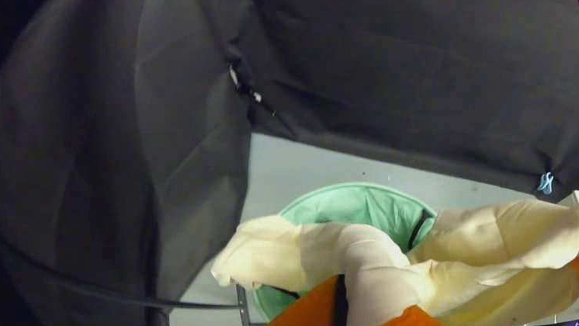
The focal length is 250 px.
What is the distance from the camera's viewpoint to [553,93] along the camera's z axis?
0.44 m

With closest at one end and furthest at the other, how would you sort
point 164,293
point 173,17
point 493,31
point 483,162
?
1. point 493,31
2. point 173,17
3. point 164,293
4. point 483,162

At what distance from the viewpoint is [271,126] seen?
1.17 m

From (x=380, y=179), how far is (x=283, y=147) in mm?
475

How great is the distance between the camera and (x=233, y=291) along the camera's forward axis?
2.444 ft

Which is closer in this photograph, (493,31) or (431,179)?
(493,31)

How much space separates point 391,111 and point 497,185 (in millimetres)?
718

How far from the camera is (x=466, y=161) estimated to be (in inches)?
34.71

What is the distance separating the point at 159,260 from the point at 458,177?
1301 millimetres

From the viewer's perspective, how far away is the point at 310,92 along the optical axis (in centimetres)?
91.6

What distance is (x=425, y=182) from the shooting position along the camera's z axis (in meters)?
0.99

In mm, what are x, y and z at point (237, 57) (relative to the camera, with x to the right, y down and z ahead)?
(-220, -448, 856)

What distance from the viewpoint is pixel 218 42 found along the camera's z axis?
755 mm

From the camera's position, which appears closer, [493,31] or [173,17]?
[493,31]

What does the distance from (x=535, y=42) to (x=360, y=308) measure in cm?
87.2

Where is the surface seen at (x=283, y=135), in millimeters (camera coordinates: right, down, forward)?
(-31, -147, 1175)

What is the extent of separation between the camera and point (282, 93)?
98.5 centimetres
